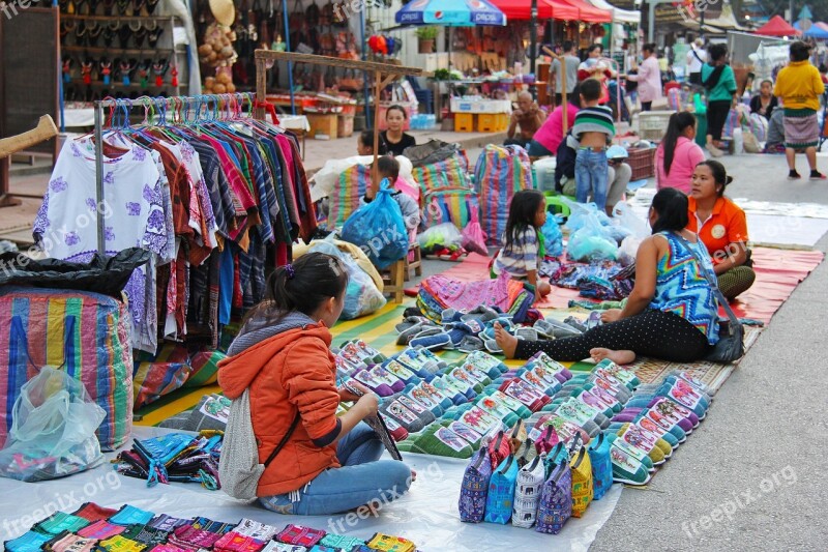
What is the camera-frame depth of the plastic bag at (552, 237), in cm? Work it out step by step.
Edges: (548, 211), (553, 257)
Real span across the line of sight: about 39.5 cm
Span in pixels = sqrt((553 - 548)^2 + (257 - 211)^2) = 46 px
Focal length: about 1060 px
Distance from the camera = focal length * real span / span in pixels = 1060 * 39.5 / 46 = 910.2 cm
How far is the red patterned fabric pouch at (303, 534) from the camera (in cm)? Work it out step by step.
Edges: (274, 538), (325, 533)
Real span across the line of sight: about 18.1 cm
Span in pixels = sqrt((325 - 274)^2 + (538 - 533)^2) = 51 px
Distance from the camera = focal length * real span / span in pixels = 1060 * 18.1 / 51 = 376.2 cm
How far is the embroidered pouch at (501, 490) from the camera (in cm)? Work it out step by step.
Edges: (509, 455), (499, 524)
Real span across the line of sight: about 26.6 cm
Span in pixels = sqrt((509 - 499)^2 + (524 - 455)^2) = 70 px
Distance from the camera = focal length * real span / span in pixels = 1060 * 26.6 / 70 = 402.8 cm
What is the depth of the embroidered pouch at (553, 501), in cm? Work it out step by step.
Edges: (564, 460), (552, 534)
Real span across the line of sight: about 28.2 cm
Span in pixels = sqrt((564 - 552)^2 + (534 - 460)^2) = 75 px
Distance from the camera = focal length * real span / span in pixels = 1060 * 28.2 / 75 = 398.6 cm
